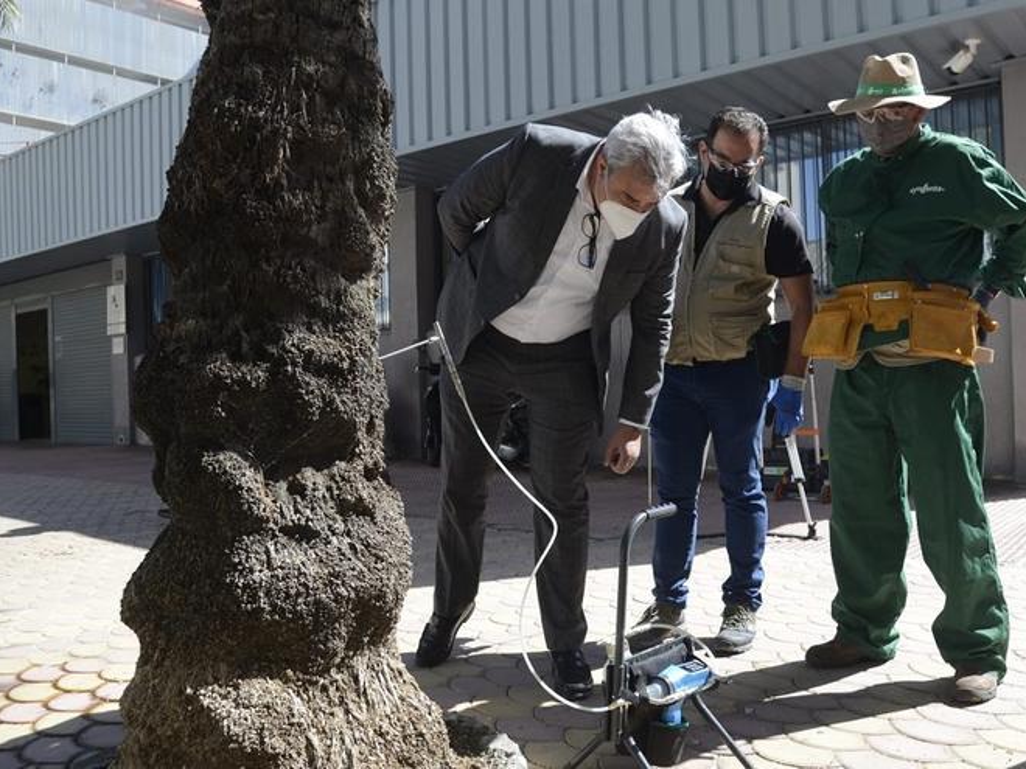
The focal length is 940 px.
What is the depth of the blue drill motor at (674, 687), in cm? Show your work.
Edges: (703, 661), (658, 719)
Real size ≈ 19.6 cm
Size in pixels = √((703 - 658)² + (719 - 661)²) = 73 px
Depth = focal length × real size / size in pixels = 940 × 19.6 / 73 = 252.4 cm
